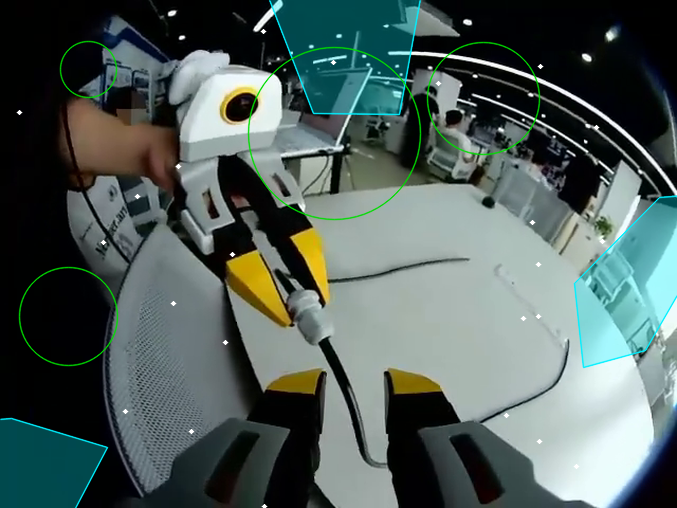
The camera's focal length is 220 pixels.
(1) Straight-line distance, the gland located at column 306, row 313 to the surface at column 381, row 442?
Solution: 0.225 meters
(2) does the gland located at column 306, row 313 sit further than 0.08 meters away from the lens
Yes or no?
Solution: yes
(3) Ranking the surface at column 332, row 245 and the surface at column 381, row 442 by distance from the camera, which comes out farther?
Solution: the surface at column 332, row 245
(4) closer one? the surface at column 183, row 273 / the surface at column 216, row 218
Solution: the surface at column 216, row 218
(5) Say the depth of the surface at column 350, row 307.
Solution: 0.360 meters
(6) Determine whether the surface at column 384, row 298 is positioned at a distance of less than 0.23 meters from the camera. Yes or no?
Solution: no
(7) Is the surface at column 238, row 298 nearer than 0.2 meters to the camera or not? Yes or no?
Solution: no
